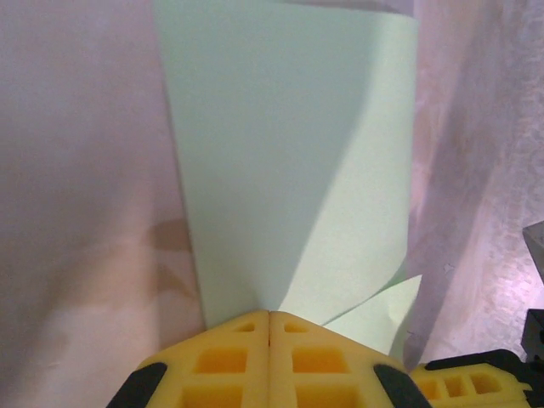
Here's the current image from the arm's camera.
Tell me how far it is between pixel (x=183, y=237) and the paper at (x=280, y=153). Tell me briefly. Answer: Approximately 3.5 centimetres.
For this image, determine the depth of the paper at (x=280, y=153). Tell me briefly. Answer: About 9.2 centimetres from the camera.
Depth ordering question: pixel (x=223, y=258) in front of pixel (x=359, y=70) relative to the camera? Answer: yes
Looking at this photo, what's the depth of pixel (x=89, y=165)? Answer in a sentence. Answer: The depth is 6.0 centimetres.
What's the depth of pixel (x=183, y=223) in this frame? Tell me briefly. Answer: 7.5 centimetres.
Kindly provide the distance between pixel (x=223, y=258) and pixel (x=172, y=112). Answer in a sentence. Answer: It comes to 3.6 centimetres.
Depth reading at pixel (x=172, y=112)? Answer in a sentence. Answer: Its depth is about 7.0 centimetres.
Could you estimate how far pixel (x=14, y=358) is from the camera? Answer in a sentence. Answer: It's about 5.7 centimetres away.
